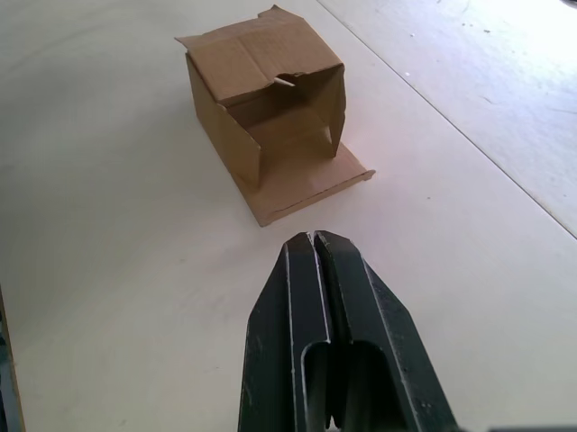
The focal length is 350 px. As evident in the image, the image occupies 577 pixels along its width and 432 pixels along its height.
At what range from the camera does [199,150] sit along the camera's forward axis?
294 mm

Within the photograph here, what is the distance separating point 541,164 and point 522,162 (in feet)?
0.053

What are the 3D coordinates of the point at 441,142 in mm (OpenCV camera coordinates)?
(137, -67, 320)

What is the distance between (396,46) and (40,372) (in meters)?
0.432

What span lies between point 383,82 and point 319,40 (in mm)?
111

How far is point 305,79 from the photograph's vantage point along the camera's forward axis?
0.883ft

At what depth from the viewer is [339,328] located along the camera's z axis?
63 millimetres

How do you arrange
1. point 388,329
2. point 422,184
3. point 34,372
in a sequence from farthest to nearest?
point 422,184 > point 34,372 > point 388,329

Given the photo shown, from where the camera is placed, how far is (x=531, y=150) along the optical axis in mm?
322

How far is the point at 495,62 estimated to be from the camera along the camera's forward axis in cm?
38.8

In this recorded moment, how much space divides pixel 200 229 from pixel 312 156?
10.8 cm

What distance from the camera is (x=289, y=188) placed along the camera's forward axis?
0.277 m

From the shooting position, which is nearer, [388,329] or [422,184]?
[388,329]

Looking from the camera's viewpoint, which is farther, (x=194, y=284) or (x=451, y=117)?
(x=451, y=117)

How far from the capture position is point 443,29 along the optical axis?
1.360 ft

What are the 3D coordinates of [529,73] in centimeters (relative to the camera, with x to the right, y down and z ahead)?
(25.9, -15.6, 38.1)

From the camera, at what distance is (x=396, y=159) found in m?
0.303

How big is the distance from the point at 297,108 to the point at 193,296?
184 mm

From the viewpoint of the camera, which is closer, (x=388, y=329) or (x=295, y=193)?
(x=388, y=329)

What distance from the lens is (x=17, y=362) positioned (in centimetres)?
21.5

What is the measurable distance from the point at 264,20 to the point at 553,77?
315mm

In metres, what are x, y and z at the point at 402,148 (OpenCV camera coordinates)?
(0.099, -0.059, 0.311)

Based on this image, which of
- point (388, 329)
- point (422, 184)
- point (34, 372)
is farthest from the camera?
point (422, 184)
